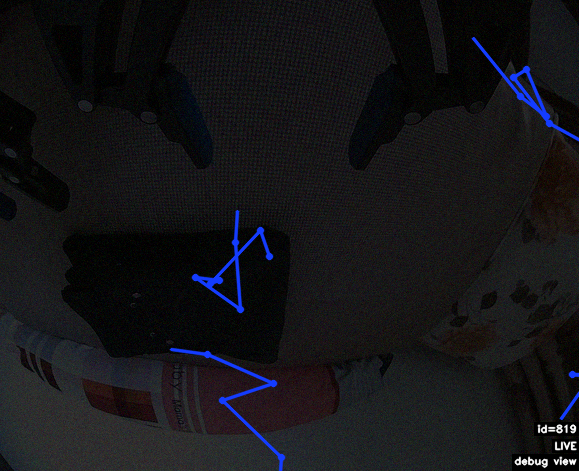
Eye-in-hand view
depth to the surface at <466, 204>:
9 inches.
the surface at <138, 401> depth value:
12 inches.
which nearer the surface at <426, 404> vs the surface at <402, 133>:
The surface at <402, 133>.
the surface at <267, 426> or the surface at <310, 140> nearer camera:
The surface at <310, 140>.
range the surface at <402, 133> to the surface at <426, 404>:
29 inches.
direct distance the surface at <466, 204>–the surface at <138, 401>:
25 inches.
